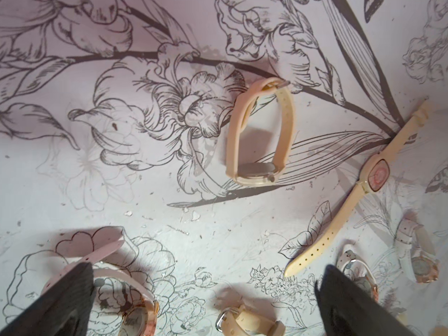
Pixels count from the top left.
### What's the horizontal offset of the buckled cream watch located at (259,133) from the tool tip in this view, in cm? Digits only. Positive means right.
+3.9

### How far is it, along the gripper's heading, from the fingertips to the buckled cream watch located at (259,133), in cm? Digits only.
10.5

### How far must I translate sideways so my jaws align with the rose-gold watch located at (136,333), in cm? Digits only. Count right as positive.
-4.5

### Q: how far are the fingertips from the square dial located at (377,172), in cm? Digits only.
22.0

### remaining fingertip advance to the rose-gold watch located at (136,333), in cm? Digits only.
2.3

